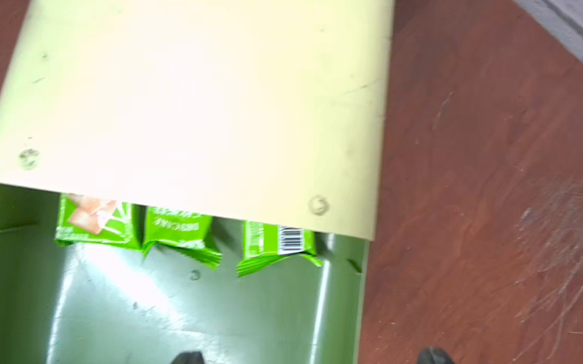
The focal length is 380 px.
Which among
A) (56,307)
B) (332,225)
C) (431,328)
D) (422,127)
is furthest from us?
(422,127)

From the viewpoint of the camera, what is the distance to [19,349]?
0.766 feet

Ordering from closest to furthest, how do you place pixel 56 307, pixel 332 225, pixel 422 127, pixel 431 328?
1. pixel 332 225
2. pixel 56 307
3. pixel 431 328
4. pixel 422 127

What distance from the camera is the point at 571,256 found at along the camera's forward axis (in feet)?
1.344

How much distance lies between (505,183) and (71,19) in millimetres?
428

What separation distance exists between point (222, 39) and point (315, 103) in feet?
0.186

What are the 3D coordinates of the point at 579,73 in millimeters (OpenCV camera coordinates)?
(365, -128, 452)

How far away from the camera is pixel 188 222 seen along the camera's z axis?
22.9 cm

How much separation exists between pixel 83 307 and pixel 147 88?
0.455 feet

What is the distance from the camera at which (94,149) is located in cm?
18.4

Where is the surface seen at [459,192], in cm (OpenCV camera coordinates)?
(18.9, 1.0, 41.7)

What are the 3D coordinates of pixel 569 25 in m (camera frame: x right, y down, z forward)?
(0.348, -0.184, 0.445)

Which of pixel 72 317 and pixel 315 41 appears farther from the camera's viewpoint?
pixel 72 317

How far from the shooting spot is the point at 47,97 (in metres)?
0.186

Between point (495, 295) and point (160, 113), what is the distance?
14.91 inches

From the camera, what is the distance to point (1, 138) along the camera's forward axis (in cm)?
18.3

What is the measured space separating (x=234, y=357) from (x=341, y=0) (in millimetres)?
209

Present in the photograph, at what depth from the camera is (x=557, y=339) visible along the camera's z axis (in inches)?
15.48

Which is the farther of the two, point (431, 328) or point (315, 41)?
point (431, 328)

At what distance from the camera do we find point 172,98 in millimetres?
189

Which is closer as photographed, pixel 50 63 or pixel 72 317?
pixel 50 63

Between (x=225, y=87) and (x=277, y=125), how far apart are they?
0.031 metres

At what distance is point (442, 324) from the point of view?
0.391 meters
